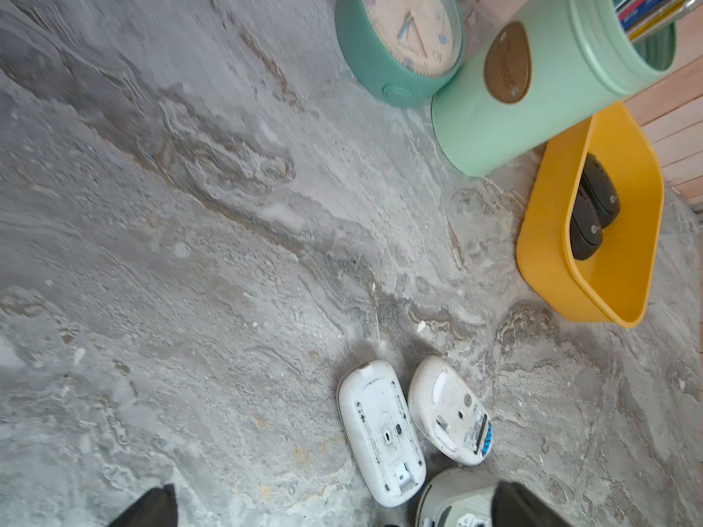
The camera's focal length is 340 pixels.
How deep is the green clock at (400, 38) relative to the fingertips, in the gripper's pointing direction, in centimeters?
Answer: Approx. 29.5 centimeters
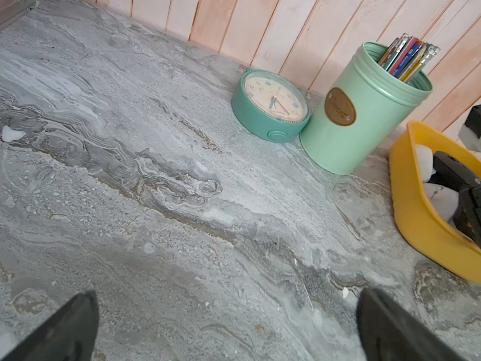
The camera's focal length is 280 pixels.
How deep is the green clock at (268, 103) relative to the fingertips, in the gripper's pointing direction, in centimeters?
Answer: Approx. 33.6 centimeters
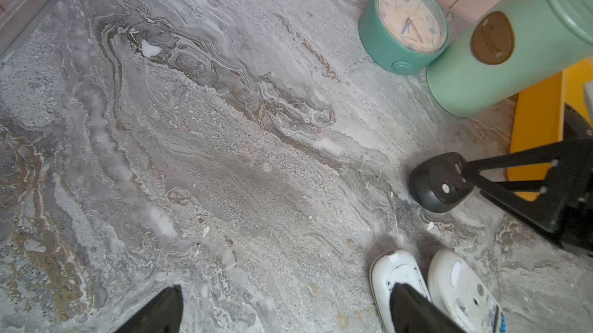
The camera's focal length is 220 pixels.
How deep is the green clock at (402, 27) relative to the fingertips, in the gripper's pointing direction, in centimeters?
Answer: Approx. 28.3 centimeters
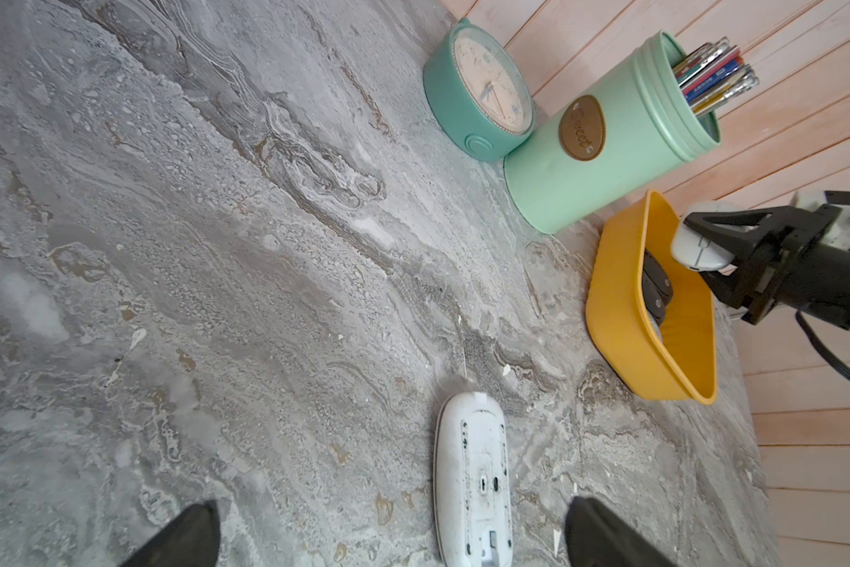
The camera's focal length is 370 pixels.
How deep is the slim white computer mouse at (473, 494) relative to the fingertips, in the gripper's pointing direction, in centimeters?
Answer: Approx. 9.3 centimeters
